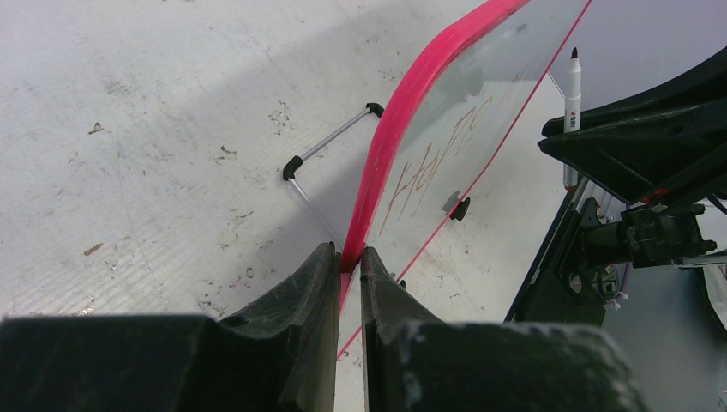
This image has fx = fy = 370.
| the spot at column 416, row 224 camera depth | 42 centimeters |
| depth at the spot at column 644, row 184 | 27 centimeters |
| Distance (the spot at column 644, row 184, the spot at column 416, row 224) | 21 centimeters |
| the spot at column 413, row 98 depth value | 9 centimeters |
| the spot at column 479, row 312 depth estimate | 44 centimeters |
| larger camera distance the spot at column 549, row 282 or the spot at column 427, row 257 | the spot at column 549, row 282 |
